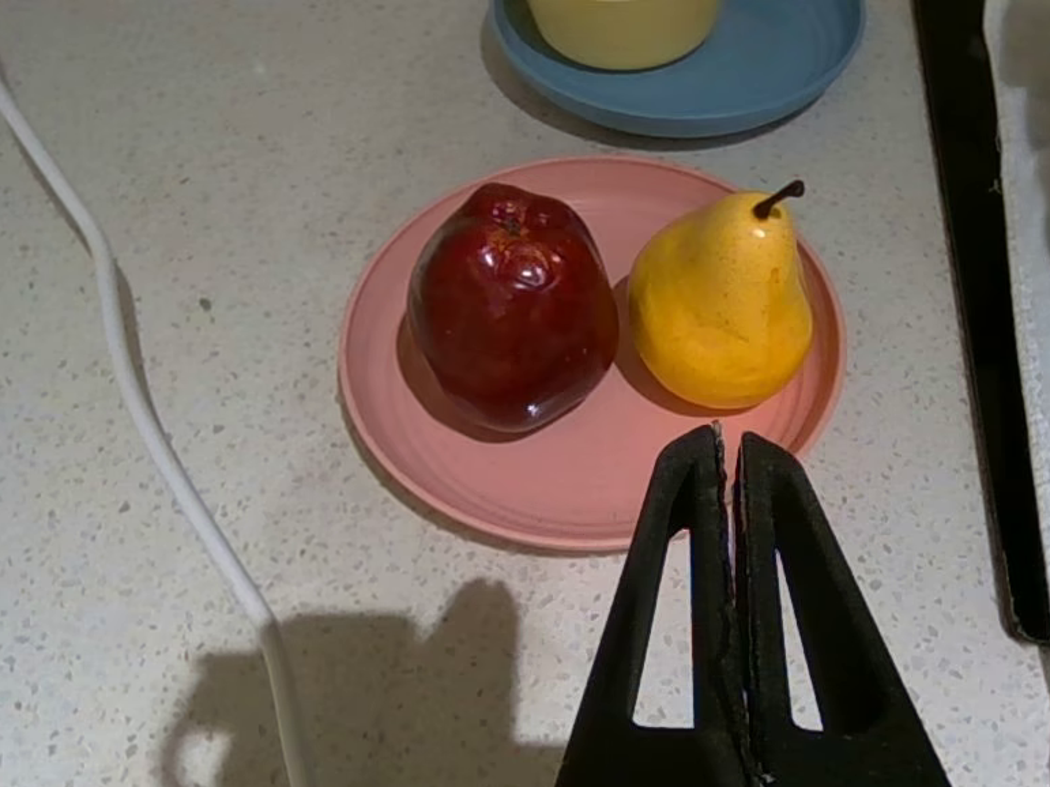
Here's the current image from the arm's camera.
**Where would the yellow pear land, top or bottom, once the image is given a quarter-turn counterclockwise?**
Top

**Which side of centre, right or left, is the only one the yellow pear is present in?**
Right

